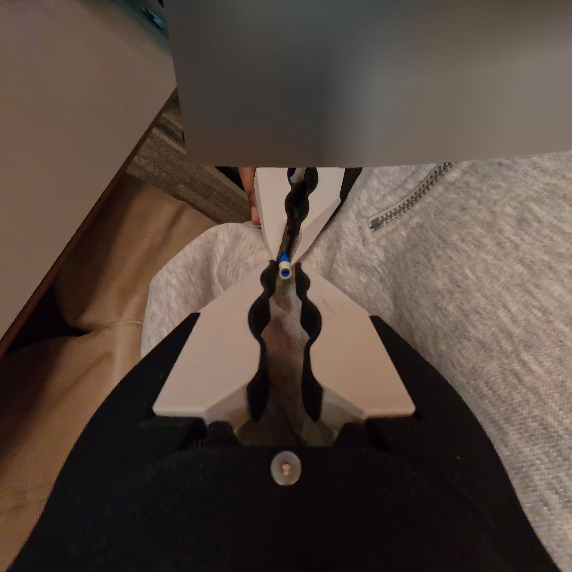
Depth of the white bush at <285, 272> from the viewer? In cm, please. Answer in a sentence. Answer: In this image, the depth of the white bush at <285, 272> is roughly 16 centimeters.
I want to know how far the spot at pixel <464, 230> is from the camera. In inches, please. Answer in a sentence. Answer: The range from the camera to the spot at pixel <464, 230> is 4 inches.
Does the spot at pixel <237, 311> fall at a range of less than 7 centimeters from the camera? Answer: nope
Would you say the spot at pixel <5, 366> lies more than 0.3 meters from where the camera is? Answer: nope
